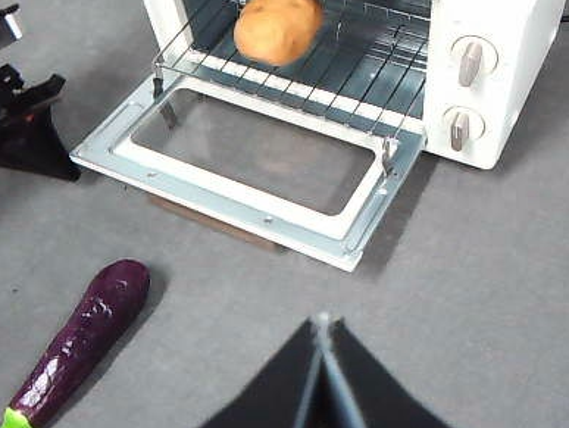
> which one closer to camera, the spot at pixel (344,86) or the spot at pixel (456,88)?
The spot at pixel (456,88)
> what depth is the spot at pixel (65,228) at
25.2 in
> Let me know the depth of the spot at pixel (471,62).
19.5 in
